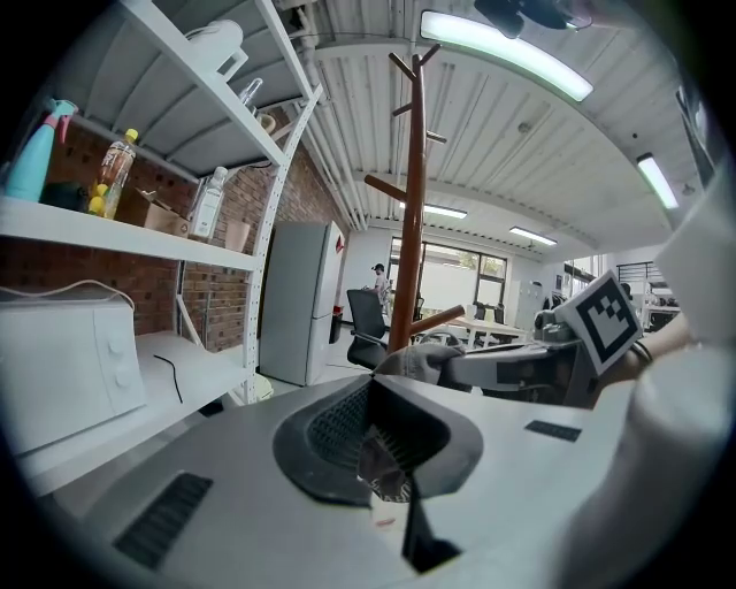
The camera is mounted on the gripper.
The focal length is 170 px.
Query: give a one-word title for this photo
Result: workspace
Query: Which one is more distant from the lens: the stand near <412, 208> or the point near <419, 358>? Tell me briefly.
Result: the stand
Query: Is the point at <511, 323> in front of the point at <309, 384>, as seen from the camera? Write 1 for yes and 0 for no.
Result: 0
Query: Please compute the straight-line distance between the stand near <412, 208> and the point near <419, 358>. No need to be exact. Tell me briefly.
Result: Estimated: 0.2 m.
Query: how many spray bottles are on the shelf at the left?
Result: there is one spray bottle.
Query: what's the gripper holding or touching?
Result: a dark cap with a mesh part
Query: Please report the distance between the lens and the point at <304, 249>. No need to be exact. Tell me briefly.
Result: The point at <304, 249> sits about 1.4 m away.
